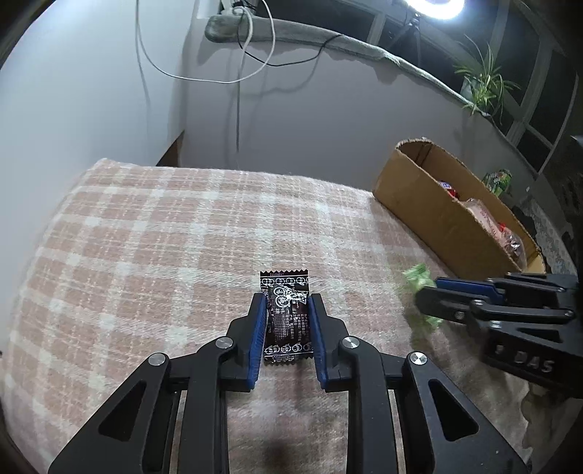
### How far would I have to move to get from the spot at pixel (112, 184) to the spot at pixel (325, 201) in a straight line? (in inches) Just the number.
8

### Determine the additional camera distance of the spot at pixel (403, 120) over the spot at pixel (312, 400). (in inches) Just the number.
16

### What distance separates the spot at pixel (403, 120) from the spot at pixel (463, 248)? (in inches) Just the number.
21

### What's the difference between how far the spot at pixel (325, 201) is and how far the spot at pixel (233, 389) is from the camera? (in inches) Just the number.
5

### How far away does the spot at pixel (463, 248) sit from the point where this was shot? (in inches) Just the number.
6

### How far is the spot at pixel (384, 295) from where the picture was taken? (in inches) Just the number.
6

